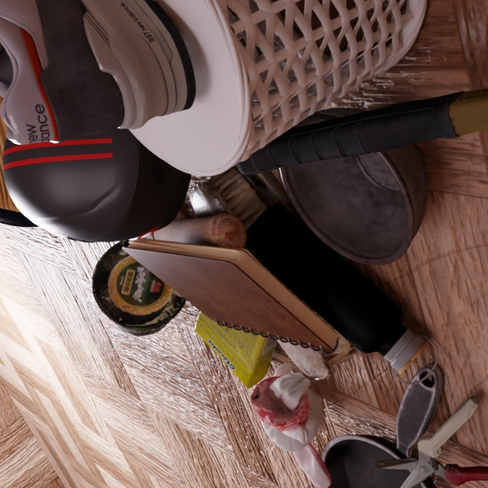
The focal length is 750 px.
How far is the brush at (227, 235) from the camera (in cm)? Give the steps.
Opposite edges: (196, 178), (340, 362)
True size across the view ≈ 27.0 cm
Size in the image = √((340 - 196)² + (362 - 178)²) = 234 px
Distance from the camera = focal length · true size / size in the image = 750 · 27.0 / 234 = 86.5 cm
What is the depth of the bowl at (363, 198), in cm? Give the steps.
Opposite edges: (280, 178), (427, 178)
True size across the view ≈ 12.6 cm
Size in the image = 427 - 280 = 147 px
Distance from the camera = focal length · true size / size in the image = 750 · 12.6 / 147 = 64.3 cm
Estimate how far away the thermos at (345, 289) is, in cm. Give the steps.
Opposite edges: (256, 219), (413, 358)
True size across the view ≈ 21.5 cm
Size in the image = √((413 - 256)² + (358 - 219)²) = 210 px
Distance from the camera = focal length · true size / size in the image = 750 · 21.5 / 210 = 76.8 cm
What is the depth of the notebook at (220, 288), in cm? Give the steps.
Opposite edges: (126, 247), (340, 338)
True size across the view ≈ 24.8 cm
Size in the image = √((340 - 126)² + (338 - 247)²) = 233 px
Distance from the camera = focal length · true size / size in the image = 750 · 24.8 / 233 = 79.8 cm
